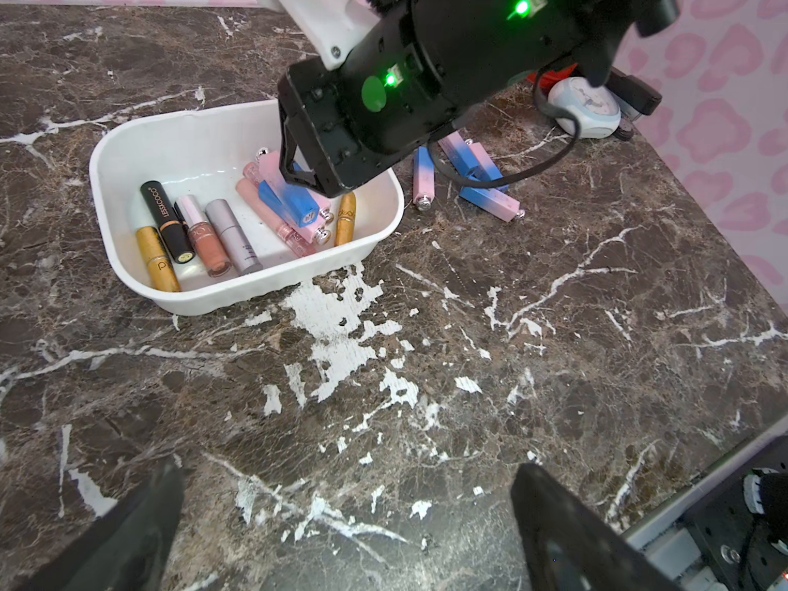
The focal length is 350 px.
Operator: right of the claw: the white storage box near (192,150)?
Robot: no
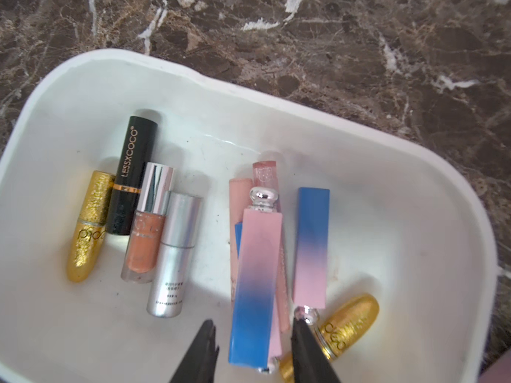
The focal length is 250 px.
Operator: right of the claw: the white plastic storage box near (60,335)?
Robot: no
